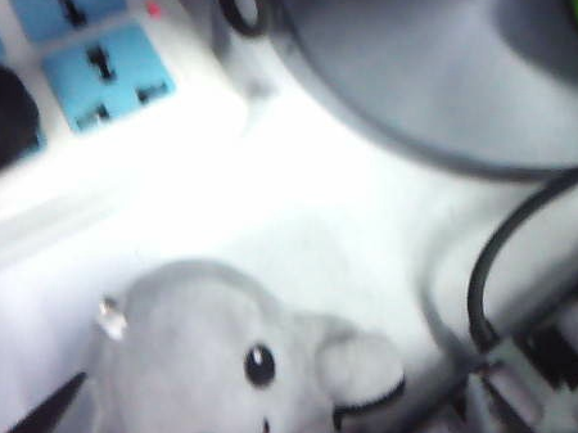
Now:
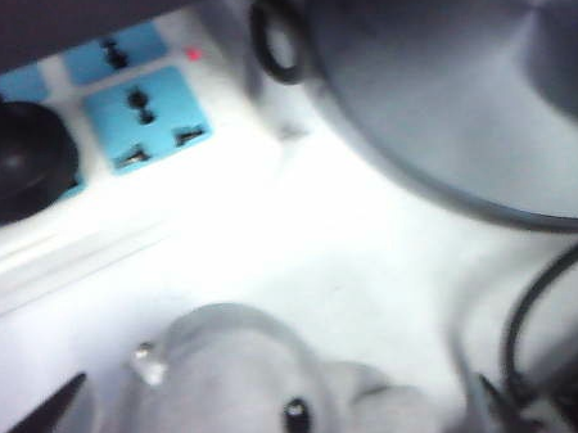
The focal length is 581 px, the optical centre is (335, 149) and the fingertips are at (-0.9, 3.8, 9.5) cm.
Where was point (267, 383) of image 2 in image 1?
[229, 332]
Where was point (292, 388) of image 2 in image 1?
[254, 336]
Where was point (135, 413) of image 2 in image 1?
[98, 366]
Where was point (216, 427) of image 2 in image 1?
[177, 376]
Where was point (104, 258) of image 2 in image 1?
[71, 221]
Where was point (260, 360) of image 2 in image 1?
[221, 309]
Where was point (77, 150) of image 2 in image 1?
[37, 110]
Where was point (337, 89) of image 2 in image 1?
[305, 44]
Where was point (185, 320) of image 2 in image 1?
[151, 276]
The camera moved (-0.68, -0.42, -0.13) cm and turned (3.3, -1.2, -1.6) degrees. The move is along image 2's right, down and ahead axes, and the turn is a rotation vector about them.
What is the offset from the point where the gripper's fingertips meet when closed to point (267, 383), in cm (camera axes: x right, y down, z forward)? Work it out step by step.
Same point in image 1: (229, 332)
Lens distortion: small
Corrected for the turn = (229, 332) rotated by (-3.3, 1.2, 1.6) degrees = (234, 366)
Parallax in x = 234 - 267 = -33 px
Pixels from centre = 234 - 335 = -101 px
Depth = (focal length · move right - pixels from centre · move ahead) / parallax = (581 · (-0.68) - (-101) · (-0.13)) / (-33) = (-395.08 - 13.13) / (-33) = -408.21 / (-33) = 12.4 cm
Right of the camera = (x - centre x) · depth / focal length = (267 - 335) · 12.4 / 581 = -1.5 cm
Down from the camera = (y - centre y) · depth / focal length = (383 - 149) · 12.4 / 581 = 5.0 cm
From the fingertips = (right, down, depth) - fingertips = (-1.5, 5.0, 12.4) - (-0.9, 3.8, 9.5) = (-0.6, 1.2, 2.9) cm
Would closing now pinch that exact spot? no
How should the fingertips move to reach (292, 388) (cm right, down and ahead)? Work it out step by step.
Same point in image 1: (254, 336)
Lens distortion: small
Corrected for the turn = (254, 336) rotated by (-3.3, 1.2, 1.6) degrees = (259, 371)
Parallax in x = 259 - 292 = -33 px
Pixels from centre = 259 - 335 = -76 px
Depth = (focal length · move right - pixels from centre · move ahead) / parallax = (581 · (-0.68) - (-76) · (-0.13)) / (-33) = (-395.08 - 9.88) / (-33) = -404.96 / (-33) = 12.3 cm
Right of the camera = (x - centre x) · depth / focal length = (292 - 335) · 12.3 / 581 = -0.9 cm
Down from the camera = (y - centre y) · depth / focal length = (388 - 149) · 12.3 / 581 = 5.1 cm
From the fingertips = (right, down, depth) - fingertips = (-0.9, 5.1, 12.3) - (-0.9, 3.8, 9.5) = (0.0, 1.3, 2.8) cm
Would closing now pinch that exact spot? no
